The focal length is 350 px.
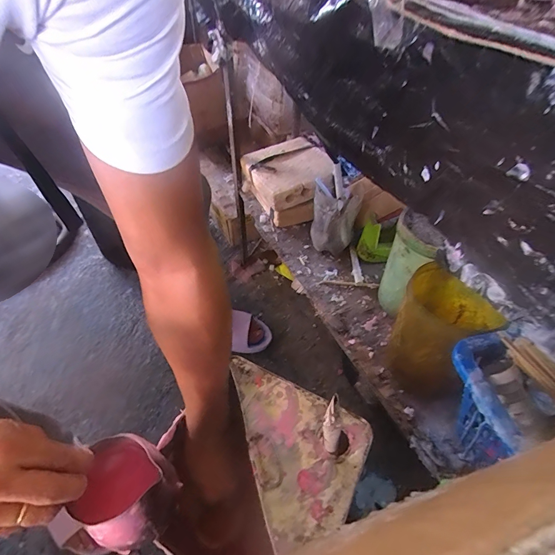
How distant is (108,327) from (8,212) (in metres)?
0.600

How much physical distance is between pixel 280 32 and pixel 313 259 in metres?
0.426

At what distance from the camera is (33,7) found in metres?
0.173

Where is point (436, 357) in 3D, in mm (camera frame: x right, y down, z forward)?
(215, 109, 473)

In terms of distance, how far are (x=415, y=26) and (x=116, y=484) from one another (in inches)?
19.92

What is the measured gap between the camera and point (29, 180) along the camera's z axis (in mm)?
1221

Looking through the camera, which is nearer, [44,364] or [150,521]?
[150,521]

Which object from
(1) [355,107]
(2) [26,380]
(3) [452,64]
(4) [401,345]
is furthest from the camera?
(2) [26,380]

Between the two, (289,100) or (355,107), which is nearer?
(355,107)

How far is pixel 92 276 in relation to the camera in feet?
3.790

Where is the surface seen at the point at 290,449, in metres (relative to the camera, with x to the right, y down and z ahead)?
(0.017, 0.223, 0.453)

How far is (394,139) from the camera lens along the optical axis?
0.362 meters

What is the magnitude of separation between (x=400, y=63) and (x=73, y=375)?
0.953 m

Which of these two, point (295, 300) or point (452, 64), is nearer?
point (452, 64)

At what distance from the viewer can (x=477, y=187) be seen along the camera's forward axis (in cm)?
29.4

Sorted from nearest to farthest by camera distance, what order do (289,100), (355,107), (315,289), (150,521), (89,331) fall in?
1. (150,521)
2. (355,107)
3. (315,289)
4. (89,331)
5. (289,100)

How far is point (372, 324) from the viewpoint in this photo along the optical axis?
0.662 meters

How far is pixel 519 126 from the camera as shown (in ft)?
0.781

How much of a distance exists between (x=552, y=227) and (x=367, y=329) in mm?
434

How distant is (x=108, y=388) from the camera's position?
0.858m

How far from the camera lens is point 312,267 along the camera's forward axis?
2.503ft

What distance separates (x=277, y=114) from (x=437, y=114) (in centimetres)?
112.0

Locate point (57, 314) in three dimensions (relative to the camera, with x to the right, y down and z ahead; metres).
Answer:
(-0.661, 0.112, 1.049)
